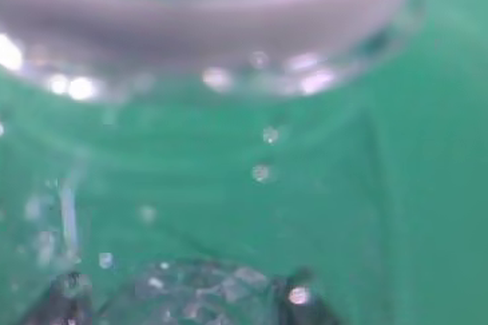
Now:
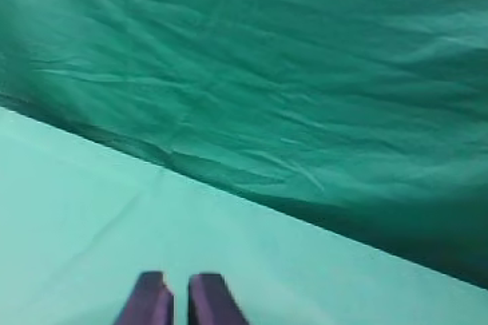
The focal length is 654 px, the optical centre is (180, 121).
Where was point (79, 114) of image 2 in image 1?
out of view
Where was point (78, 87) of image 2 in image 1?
out of view
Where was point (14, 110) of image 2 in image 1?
out of view
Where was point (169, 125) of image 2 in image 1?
out of view
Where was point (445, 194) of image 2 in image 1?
out of view
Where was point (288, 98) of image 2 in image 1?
out of view
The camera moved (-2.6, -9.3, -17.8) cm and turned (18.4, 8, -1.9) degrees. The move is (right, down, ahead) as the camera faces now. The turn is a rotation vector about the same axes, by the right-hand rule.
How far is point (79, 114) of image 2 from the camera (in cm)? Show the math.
In image 1: out of view, so can't triangulate
Estimated depth ≈ 79.1 cm
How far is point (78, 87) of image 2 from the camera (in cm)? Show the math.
In image 1: out of view, so can't triangulate
Estimated depth ≈ 77.7 cm
